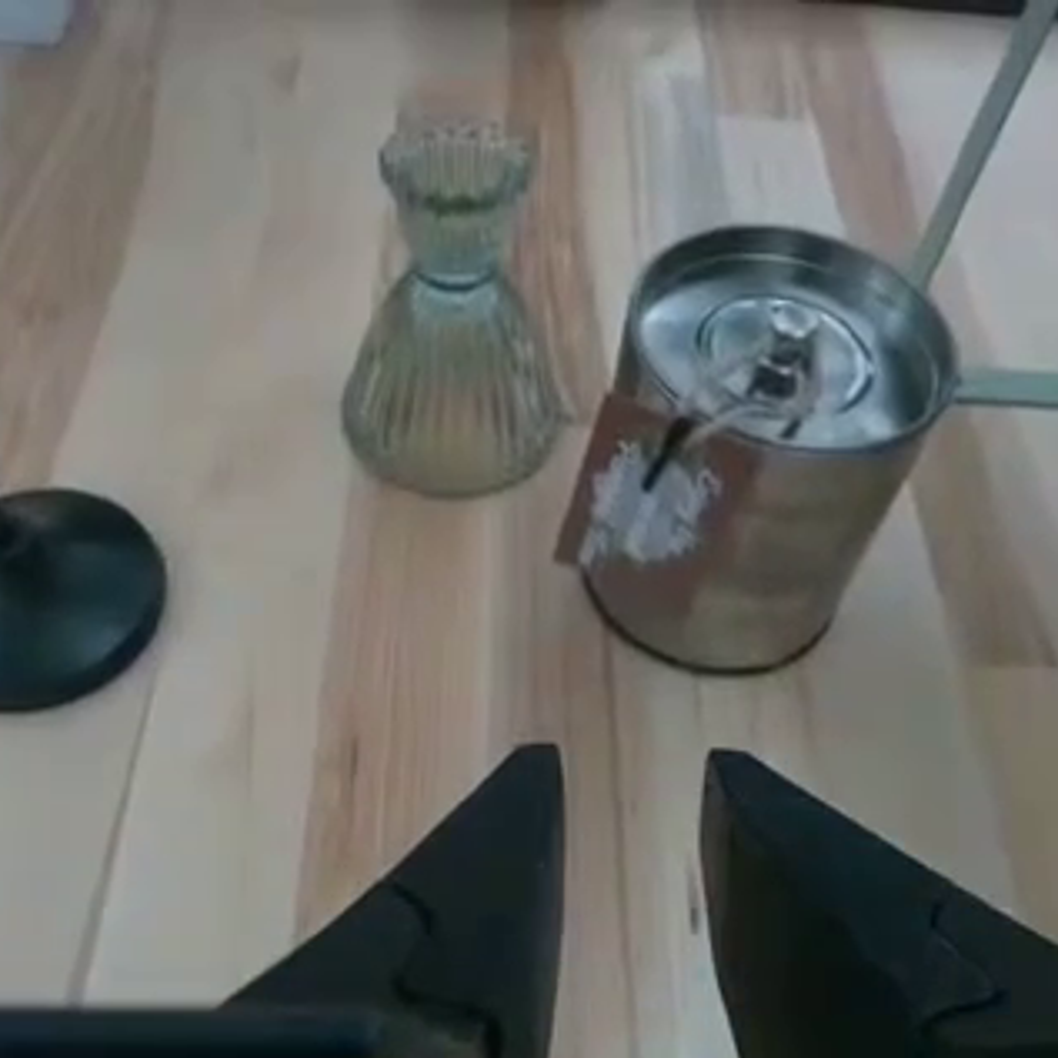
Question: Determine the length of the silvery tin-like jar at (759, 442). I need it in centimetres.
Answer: 11.4cm.

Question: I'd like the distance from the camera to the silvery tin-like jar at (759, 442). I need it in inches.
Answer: 8.9in.

